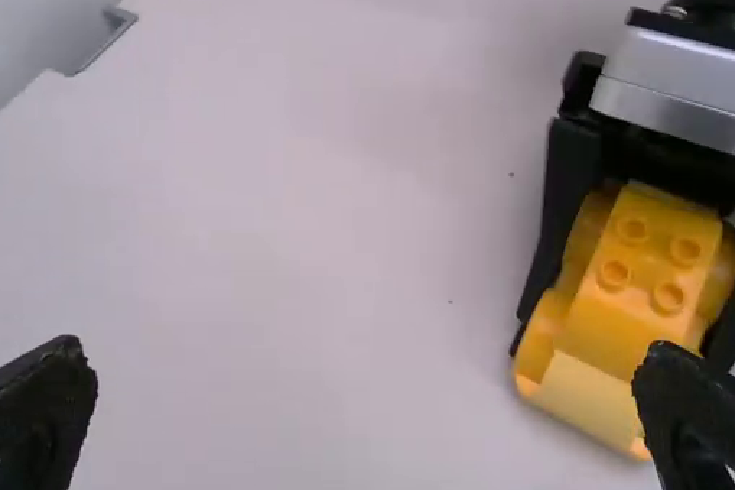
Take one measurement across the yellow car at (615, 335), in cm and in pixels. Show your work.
Actual size ≈ 8.9 cm
Opposite edges: (573, 426), (681, 197)
Size in pixels = √((681 - 573)² + (426 - 197)²) = 253 px
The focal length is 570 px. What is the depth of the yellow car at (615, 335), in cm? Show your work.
Depth = focal length × actual size / size in pixels = 570 × 8.9 / 253 = 20.1 cm
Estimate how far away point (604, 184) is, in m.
0.209
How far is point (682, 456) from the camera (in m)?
0.082
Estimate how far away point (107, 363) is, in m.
0.255
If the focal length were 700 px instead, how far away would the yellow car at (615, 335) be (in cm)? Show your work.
Depth = focal length × actual size / size in pixels = 700 × 8.9 / 253 = 24.6 cm
